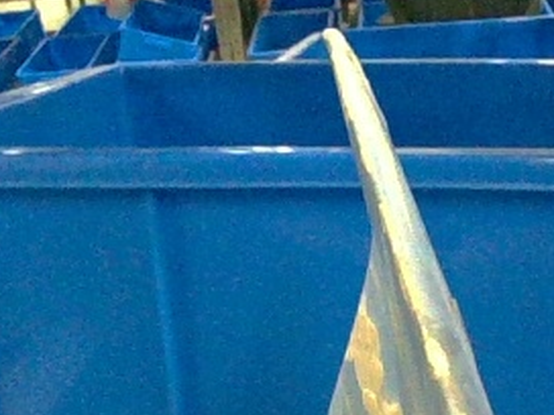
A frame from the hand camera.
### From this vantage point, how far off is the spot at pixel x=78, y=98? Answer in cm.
62.5 centimeters

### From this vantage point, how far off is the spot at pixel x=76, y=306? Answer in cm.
36.7 centimeters

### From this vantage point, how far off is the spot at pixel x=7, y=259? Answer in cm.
36.5 centimeters

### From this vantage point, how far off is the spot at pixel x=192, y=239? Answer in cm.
34.3 centimeters

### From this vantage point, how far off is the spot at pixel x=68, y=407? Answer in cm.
37.8 centimeters

